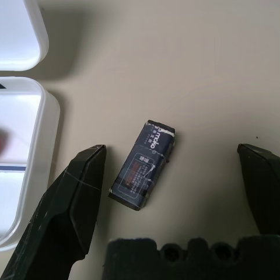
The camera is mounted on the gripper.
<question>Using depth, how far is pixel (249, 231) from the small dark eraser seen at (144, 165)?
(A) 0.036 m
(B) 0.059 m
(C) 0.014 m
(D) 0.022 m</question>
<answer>B</answer>
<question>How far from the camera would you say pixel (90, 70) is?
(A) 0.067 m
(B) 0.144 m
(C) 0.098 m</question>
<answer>B</answer>
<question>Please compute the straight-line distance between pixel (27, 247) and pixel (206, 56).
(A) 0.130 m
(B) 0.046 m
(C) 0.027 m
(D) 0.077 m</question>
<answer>A</answer>
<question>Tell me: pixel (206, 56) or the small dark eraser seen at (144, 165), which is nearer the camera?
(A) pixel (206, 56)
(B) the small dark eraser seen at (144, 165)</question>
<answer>B</answer>
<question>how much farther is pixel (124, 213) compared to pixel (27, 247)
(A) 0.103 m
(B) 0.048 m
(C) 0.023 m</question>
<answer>B</answer>
